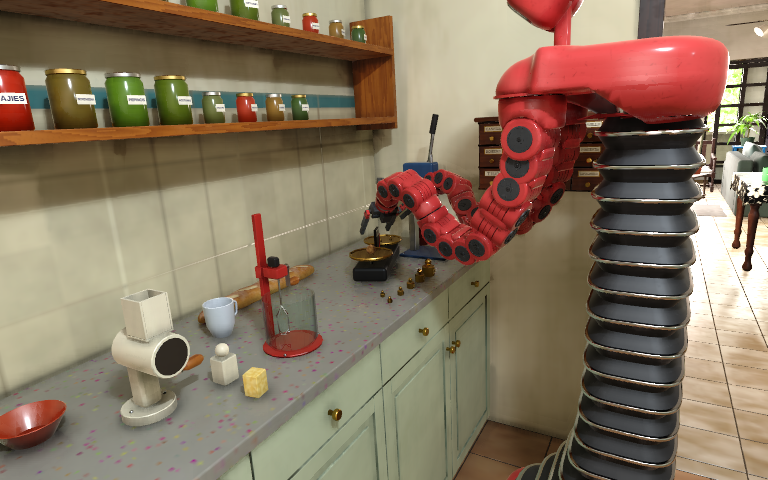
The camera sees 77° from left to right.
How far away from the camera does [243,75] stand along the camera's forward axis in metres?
1.564

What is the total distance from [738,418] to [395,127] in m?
2.080

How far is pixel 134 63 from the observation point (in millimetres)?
1243

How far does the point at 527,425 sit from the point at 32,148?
2.143 metres

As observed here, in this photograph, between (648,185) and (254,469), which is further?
(648,185)

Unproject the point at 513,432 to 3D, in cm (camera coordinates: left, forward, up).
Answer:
(-60.1, 222.6, -89.3)

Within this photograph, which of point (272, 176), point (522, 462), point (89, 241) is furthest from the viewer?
point (522, 462)

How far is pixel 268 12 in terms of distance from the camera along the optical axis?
1.641 meters

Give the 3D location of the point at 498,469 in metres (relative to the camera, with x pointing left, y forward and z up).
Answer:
(-0.477, 1.998, -0.956)

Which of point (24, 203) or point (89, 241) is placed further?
point (89, 241)

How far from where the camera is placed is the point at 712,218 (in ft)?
20.182

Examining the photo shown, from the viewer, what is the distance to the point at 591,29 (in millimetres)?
1731

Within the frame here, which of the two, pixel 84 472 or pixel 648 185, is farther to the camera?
pixel 648 185

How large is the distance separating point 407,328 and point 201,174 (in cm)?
77.0

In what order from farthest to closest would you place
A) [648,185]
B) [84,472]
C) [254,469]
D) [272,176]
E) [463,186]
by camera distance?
[272,176]
[463,186]
[648,185]
[254,469]
[84,472]

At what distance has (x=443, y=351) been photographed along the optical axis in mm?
1679

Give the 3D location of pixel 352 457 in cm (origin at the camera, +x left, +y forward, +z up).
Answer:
(7.8, 119.2, -54.0)

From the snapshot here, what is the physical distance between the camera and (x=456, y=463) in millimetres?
1873

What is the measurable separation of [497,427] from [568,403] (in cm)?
36.0

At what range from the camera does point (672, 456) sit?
3.737 ft

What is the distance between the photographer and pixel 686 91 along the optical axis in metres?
0.856

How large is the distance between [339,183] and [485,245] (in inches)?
40.51

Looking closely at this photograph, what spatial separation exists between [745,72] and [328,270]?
31.033 ft
